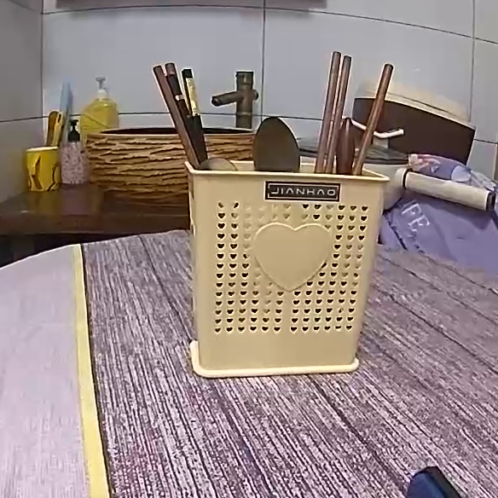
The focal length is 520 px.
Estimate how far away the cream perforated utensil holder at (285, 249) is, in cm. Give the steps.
Physical size ~ 13.2 cm
Edge pixels: (193, 269), (371, 269)
Size in pixels = 371 - 193 = 178 px
Distance = focal length * physical size / size in pixels = 520 * 13.2 / 178 = 38.6 cm
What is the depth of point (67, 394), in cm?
36.7
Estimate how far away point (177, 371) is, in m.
0.402
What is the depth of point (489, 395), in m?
0.366
